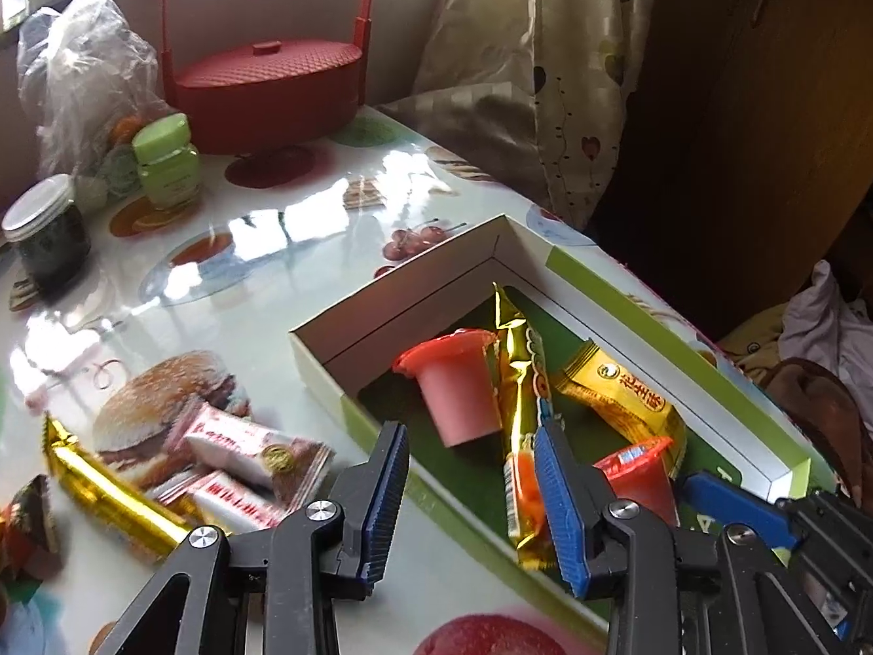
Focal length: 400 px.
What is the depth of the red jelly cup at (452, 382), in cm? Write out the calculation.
Real span ≈ 4.4 cm
Opposite edges: (439, 337), (470, 441)
Apparent span = √((470 - 439)² + (441 - 337)²) = 109 px
Depth = focal length · real span / apparent span = 400 · 4.4 / 109 = 16.1 cm
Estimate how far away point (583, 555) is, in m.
0.070
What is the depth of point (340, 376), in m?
0.185
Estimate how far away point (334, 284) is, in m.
0.227
